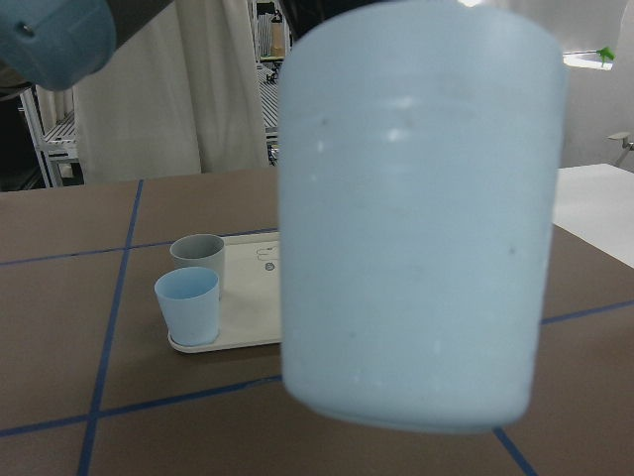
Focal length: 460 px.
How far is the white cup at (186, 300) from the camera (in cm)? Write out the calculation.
True size ≈ 9.8 cm
Edges: (186, 268), (188, 345)
Apparent size = √((188 - 186)² + (345 - 268)²) = 77 px
Distance from the camera = focal length · true size / apparent size = 460 · 9.8 / 77 = 58.5 cm
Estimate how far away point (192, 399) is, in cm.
50.7
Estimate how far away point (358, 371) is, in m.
0.106
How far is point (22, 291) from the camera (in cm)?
71.2
